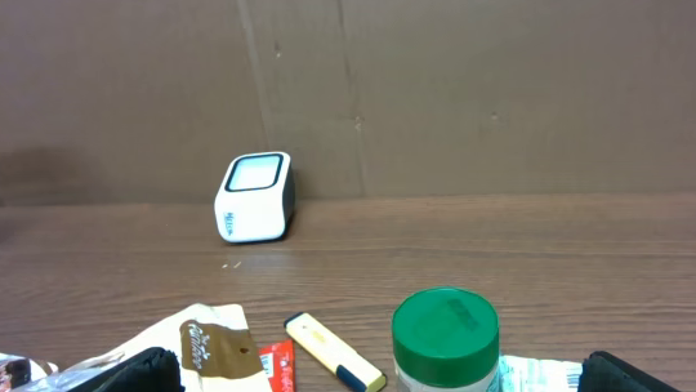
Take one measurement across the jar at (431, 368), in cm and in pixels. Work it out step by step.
True span ≈ 5.8 cm
Edges: (396, 368), (496, 368)
Span in pixels = 496 - 396 = 100 px
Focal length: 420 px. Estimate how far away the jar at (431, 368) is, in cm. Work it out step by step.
Depth = focal length * true span / span in pixels = 420 * 5.8 / 100 = 24.4 cm
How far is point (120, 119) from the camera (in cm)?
68.8
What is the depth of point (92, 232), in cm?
64.4
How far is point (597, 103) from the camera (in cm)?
53.5
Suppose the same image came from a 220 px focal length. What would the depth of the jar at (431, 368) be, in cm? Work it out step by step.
Depth = focal length * true span / span in pixels = 220 * 5.8 / 100 = 12.8 cm
